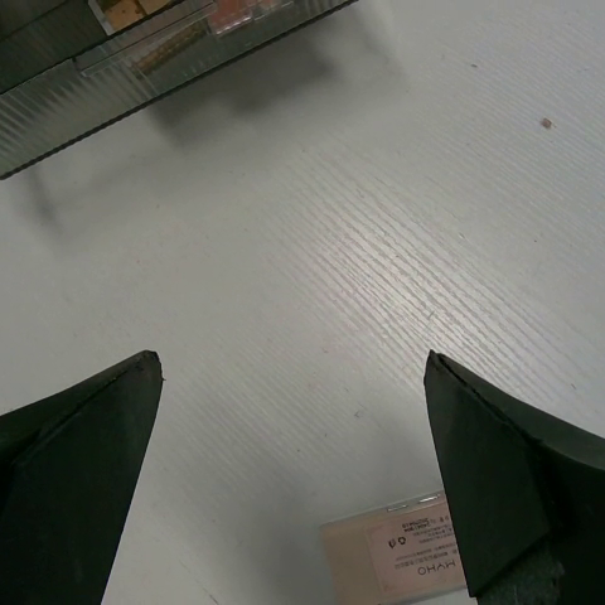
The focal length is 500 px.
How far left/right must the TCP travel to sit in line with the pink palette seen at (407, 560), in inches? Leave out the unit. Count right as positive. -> +2.1
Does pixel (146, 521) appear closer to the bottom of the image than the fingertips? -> yes
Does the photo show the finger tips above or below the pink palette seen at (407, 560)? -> above
